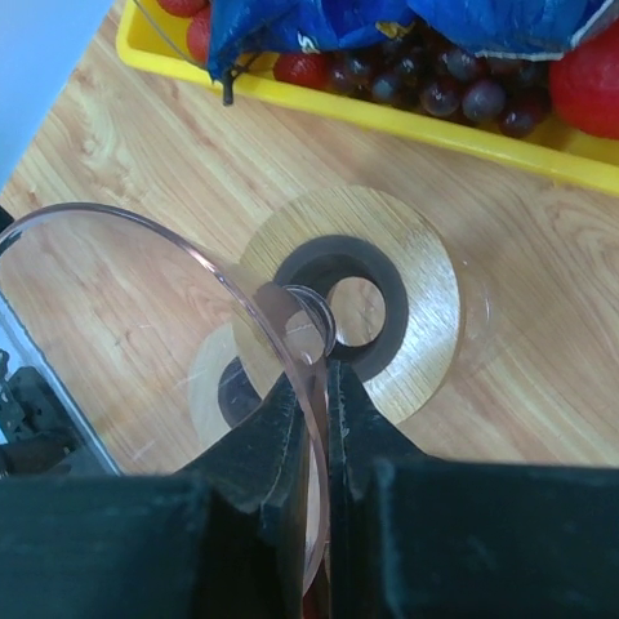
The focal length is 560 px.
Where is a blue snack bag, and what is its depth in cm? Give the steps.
Pixel: (253, 25)
Endpoints: (210, 40), (383, 40)
Apparent span = 383 - 210 = 173 px
True span: about 9.3 cm
Distance from the camera = focal length * true span / apparent span = 560 * 9.3 / 173 = 30.1 cm
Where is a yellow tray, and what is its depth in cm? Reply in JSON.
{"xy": [550, 154], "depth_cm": 26.0}
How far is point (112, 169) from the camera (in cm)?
47.1
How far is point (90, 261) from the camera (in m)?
0.158
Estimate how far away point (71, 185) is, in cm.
49.4
